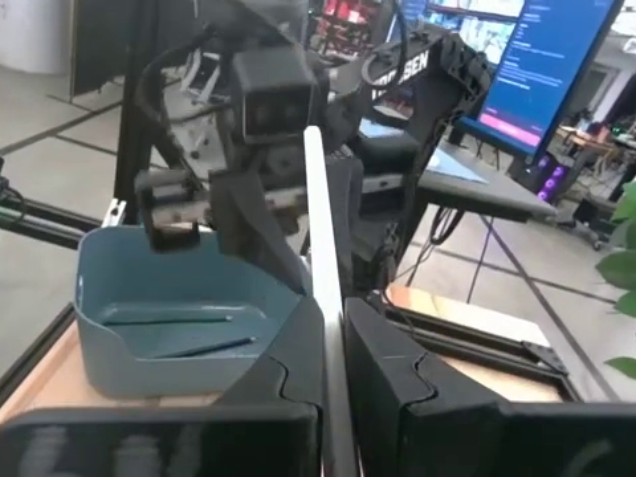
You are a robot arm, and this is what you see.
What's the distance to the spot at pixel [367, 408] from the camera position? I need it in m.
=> 0.084
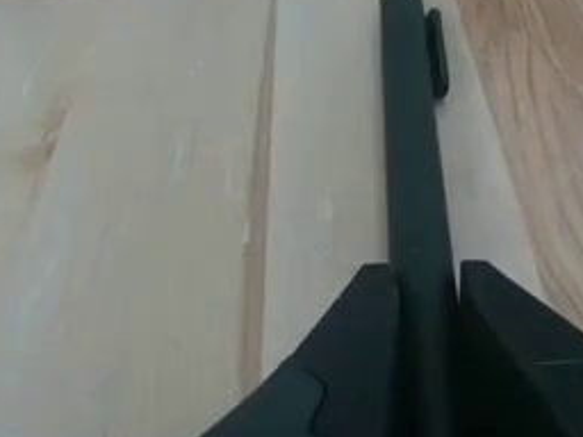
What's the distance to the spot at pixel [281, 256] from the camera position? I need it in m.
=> 0.124
